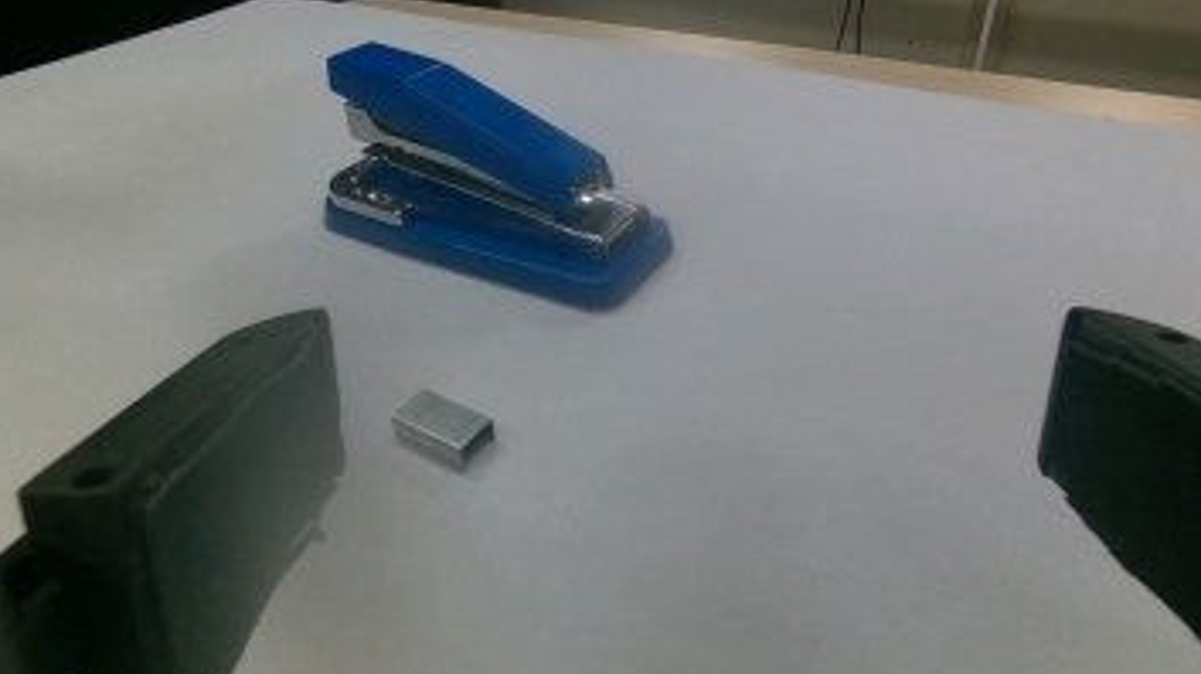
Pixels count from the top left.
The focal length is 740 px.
Question: Could a parallel gripper set to 3.3 centimeters close around the staples?
Answer: yep

Question: how far the staples seen at column 440, row 427 from the stapler seen at column 488, row 175
No need to be exact. Tell me briefly.
Answer: ~9 centimeters

Question: What's the depth to the staples? No need to be exact. Tell me briefly.
Answer: 19 centimeters or so.

